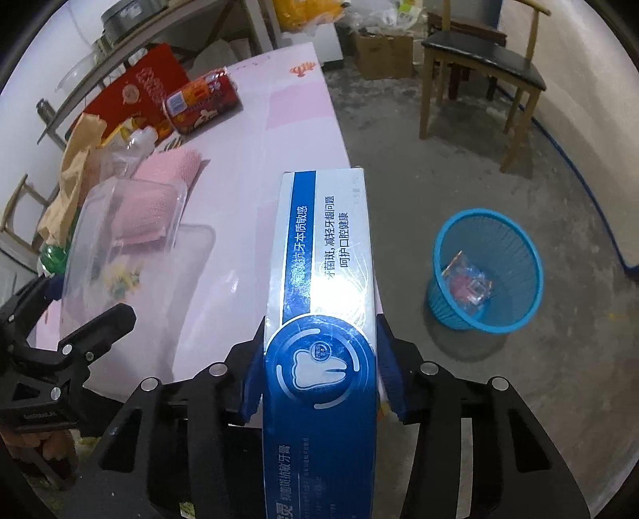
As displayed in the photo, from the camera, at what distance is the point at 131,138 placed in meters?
0.206

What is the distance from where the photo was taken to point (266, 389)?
0.287 feet

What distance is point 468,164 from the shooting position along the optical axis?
2.444 ft

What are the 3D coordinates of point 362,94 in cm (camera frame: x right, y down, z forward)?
(18.1, -84.4, 101.3)

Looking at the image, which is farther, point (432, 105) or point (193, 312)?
point (432, 105)

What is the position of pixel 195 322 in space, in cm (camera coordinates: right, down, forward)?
(-8.8, 4.0, 14.6)

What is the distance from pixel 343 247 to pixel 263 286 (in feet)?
0.214

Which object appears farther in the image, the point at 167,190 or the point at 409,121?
the point at 409,121

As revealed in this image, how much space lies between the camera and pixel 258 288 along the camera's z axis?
150 millimetres

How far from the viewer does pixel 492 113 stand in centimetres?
85.7

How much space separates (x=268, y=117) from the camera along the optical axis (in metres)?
0.234

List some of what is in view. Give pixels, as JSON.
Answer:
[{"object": "wooden chair", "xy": [483, 67]}, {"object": "blue mesh wastebasket", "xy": [515, 288]}]

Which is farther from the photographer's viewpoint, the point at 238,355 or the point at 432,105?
the point at 432,105

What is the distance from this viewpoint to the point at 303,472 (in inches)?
2.78

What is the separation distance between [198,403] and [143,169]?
9.63 inches

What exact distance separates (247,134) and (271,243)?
14.6cm

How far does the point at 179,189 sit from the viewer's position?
0.190 metres

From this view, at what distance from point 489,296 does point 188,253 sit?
62.2 centimetres
